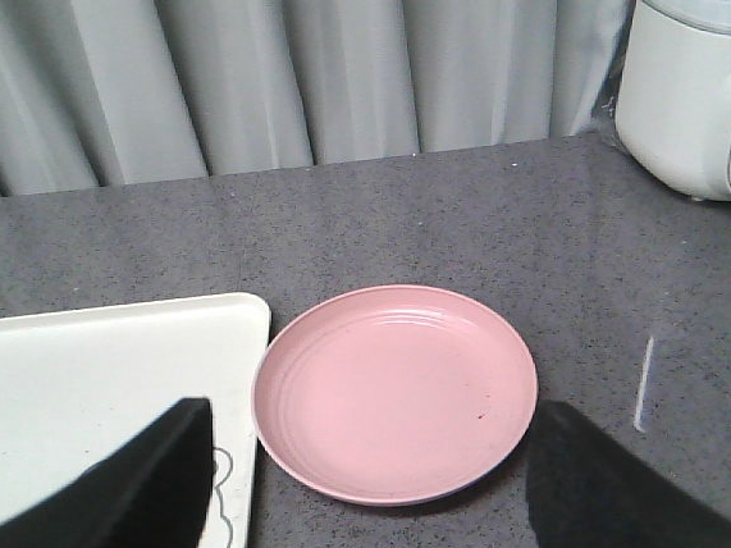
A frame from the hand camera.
Tell me whether the jaws would still fall short of the pink plate once pushed 56 centimeters along their axis. Answer yes or no. no
The gripper must shift which way to line up with the pink plate, left or right? right
